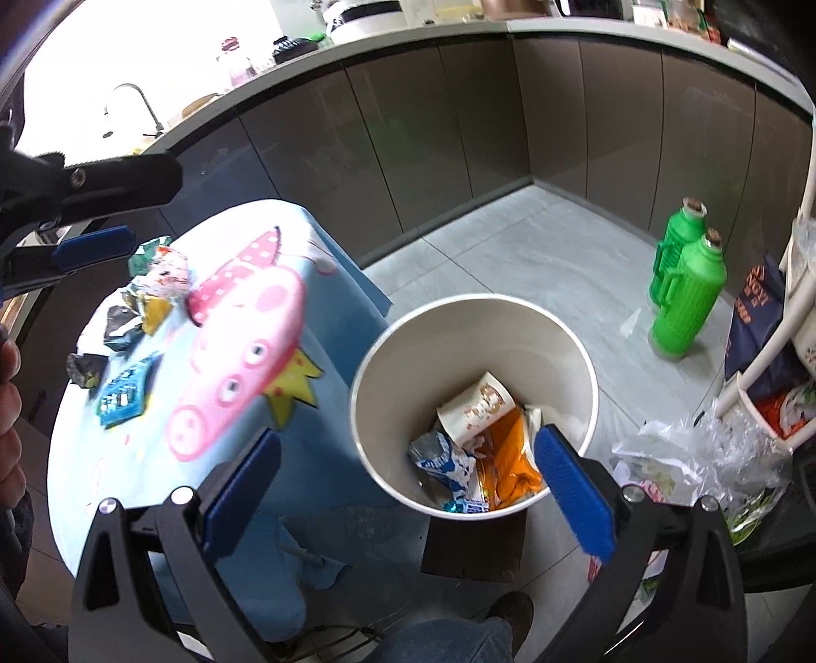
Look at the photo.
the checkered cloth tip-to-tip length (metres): checkered cloth not found
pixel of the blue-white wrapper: <444, 462>
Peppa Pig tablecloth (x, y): <240, 332>
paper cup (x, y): <475, 411>
